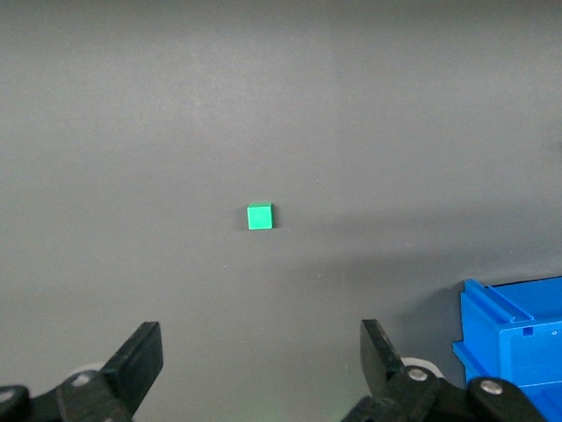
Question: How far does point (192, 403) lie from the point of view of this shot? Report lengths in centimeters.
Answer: 63.7 centimeters

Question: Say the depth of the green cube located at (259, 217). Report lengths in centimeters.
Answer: 53.2 centimeters

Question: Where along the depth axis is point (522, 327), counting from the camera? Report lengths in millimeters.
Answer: 432 millimeters

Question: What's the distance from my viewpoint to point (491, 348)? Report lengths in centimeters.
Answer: 48.3 centimeters

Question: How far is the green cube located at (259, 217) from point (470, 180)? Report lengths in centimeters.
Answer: 34.1 centimeters

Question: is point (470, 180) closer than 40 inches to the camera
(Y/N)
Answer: Y

